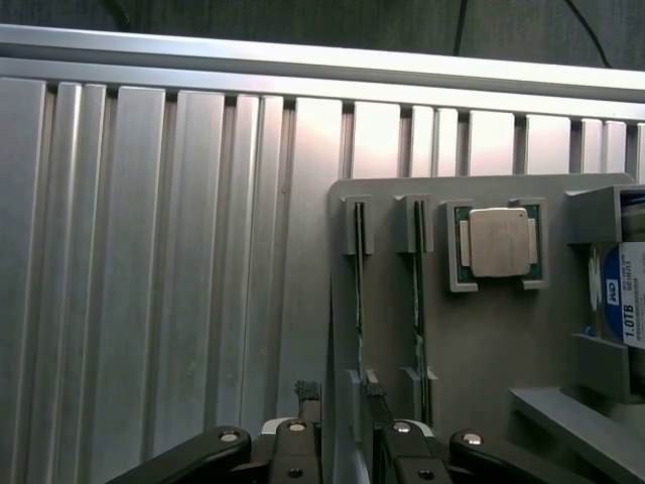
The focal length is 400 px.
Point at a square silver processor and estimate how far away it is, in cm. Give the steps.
Location: (498, 249)
Edge pixels: (461, 242), (534, 242)
Apparent span = 534 − 461 = 73 px
True span ≈ 4.7 cm
Depth = focal length × true span ÷ apparent span = 400 × 4.7 ÷ 73 = 25.8 cm
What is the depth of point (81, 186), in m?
0.26
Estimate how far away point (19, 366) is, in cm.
25.1
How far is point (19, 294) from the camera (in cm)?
25.2
